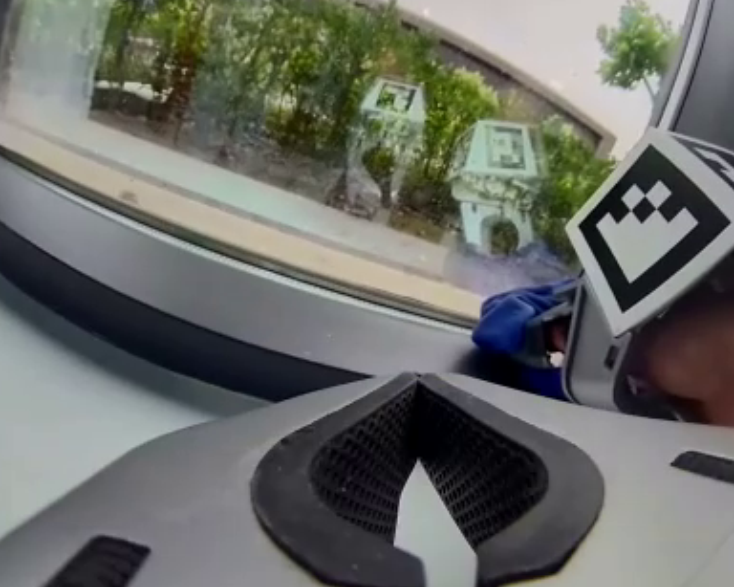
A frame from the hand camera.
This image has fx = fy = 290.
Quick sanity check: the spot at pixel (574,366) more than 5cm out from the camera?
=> yes
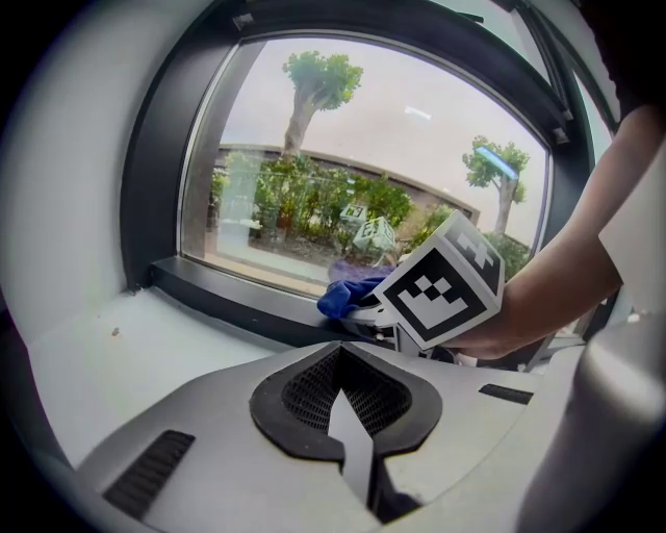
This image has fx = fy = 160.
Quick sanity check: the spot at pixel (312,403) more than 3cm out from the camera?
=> yes
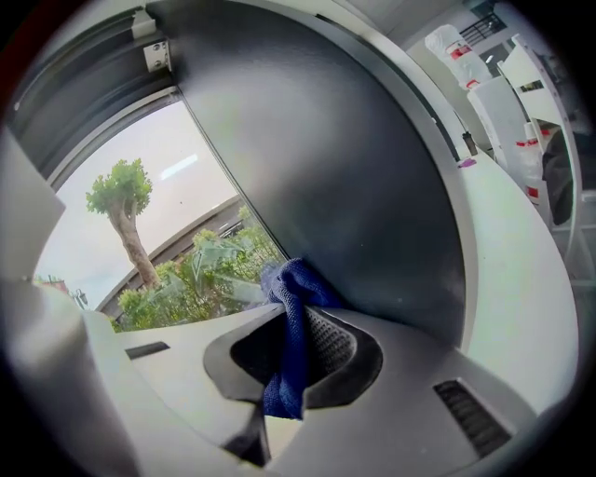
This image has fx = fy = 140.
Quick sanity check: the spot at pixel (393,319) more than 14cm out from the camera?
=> no
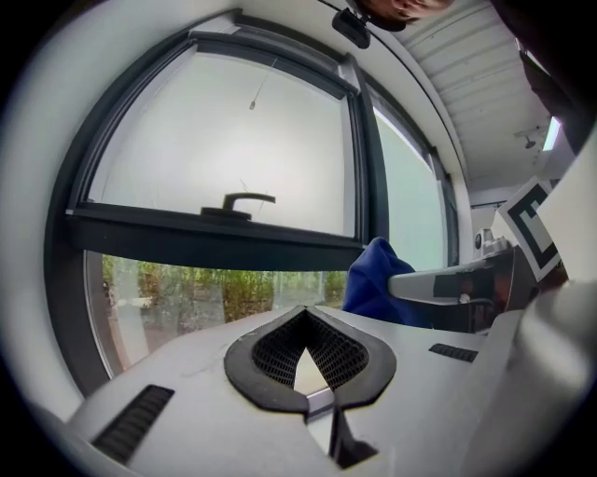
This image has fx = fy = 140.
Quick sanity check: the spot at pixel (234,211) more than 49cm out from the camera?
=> no
